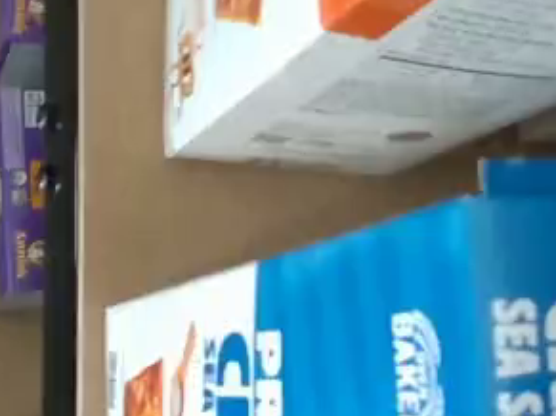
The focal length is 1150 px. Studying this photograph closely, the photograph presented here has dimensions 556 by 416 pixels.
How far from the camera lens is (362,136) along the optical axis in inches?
11.55

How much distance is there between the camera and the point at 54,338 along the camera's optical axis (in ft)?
1.20

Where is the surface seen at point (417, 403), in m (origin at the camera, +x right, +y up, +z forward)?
(0.017, -0.023, 0.137)

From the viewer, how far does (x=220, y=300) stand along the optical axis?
0.704 feet

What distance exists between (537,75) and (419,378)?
114mm

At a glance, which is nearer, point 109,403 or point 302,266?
point 302,266

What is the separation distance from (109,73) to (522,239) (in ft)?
0.73

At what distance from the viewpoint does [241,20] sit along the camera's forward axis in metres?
0.26

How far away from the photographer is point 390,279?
0.482 feet

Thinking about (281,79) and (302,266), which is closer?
(302,266)

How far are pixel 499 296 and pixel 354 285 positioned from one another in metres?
0.04

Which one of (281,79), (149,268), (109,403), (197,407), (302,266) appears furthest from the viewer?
(149,268)

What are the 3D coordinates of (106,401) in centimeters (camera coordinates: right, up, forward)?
(-4.5, -5.1, 31.2)

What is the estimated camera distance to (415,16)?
20.2cm

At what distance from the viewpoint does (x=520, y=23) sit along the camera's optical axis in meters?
0.20

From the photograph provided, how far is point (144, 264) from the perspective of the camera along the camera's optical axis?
32.6 cm

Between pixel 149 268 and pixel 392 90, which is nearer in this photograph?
pixel 392 90

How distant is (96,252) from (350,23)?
0.14m

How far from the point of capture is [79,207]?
33.2 cm

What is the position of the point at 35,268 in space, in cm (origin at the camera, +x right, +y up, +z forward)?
(-15.6, -3.9, 76.3)

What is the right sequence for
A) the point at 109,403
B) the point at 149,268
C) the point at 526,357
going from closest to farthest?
the point at 526,357
the point at 109,403
the point at 149,268

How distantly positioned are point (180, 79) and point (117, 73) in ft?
0.09
